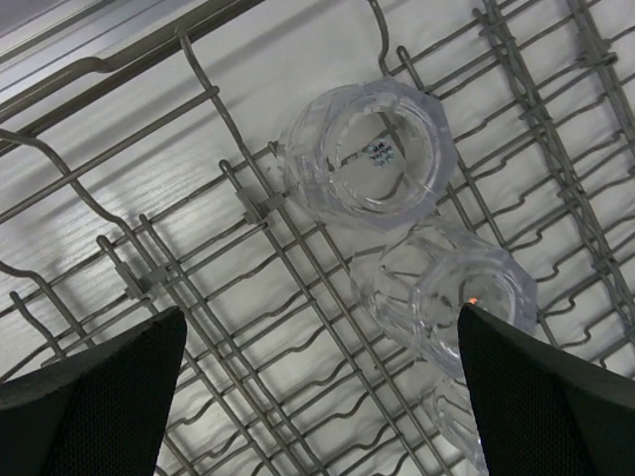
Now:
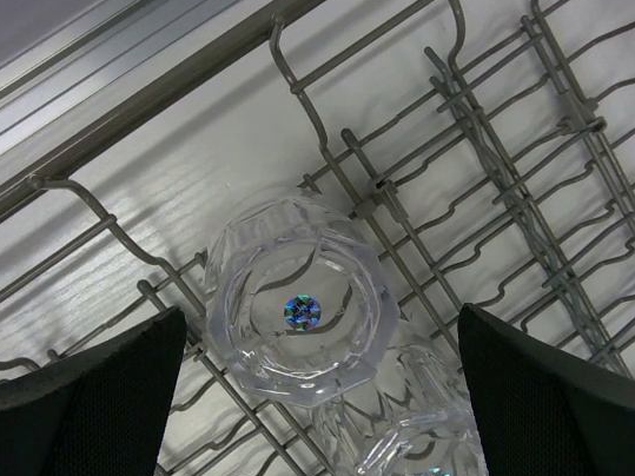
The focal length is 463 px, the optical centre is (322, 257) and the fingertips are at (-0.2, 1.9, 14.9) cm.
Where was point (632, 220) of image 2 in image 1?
[634, 147]
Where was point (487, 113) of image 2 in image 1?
[518, 44]
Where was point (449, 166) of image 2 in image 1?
[483, 88]
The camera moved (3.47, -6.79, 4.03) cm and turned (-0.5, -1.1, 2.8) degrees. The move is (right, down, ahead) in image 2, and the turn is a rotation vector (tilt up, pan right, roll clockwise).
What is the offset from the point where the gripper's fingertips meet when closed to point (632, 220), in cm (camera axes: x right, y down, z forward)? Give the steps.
In image 1: (634, 147)
Lens distortion: small
Corrected for the turn = (634, 147) rotated by (0.5, 1.1, -2.8) degrees = (642, 126)
Parallax in y = 126 - 220 = -94 px
Pixels from centre = 126 - 257 = -131 px
Depth = (focal length * move down - pixels from centre * move ahead) / parallax = (463 * (-6.79) - (-131) * 4.03) / (-94) = (-3143.77 - (-527.93)) / (-94) = -2615.84 / (-94) = 27.8 cm
Right of the camera: about 18.8 cm
Down from the camera: about -2.2 cm
Offset = (right, down, depth) - fingertips = (18.8, -2.2, 27.8) - (-0.2, 1.9, 14.9) = (19.0, -4.1, 12.9) cm
Is that point where the fingertips would close? no
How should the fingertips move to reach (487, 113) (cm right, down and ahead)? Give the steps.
In image 1: (518, 44)
Lens distortion: small
Corrected for the turn = (518, 44) rotated by (0.5, 1.1, -2.8) degrees = (518, 28)
Parallax in y = 28 - 113 = -85 px
Pixels from centre = 28 - 257 = -229 px
Depth = (focal length * move down - pixels from centre * move ahead) / parallax = (463 * (-6.79) - (-229) * 4.03) / (-85) = (-3143.77 - (-922.87)) / (-85) = -2220.9 / (-85) = 26.1 cm
Right of the camera = (x - centre x) * depth / focal length = (487 - 322) * 26.1 / 463 = 9.3 cm
Down from the camera = (y - centre y) * depth / focal length = (113 - 257) * 26.1 / 463 = -8.1 cm
Offset = (right, down, depth) - fingertips = (9.3, -8.1, 26.1) - (-0.2, 1.9, 14.9) = (9.5, -10.0, 11.2) cm
Is that point where the fingertips would close? no
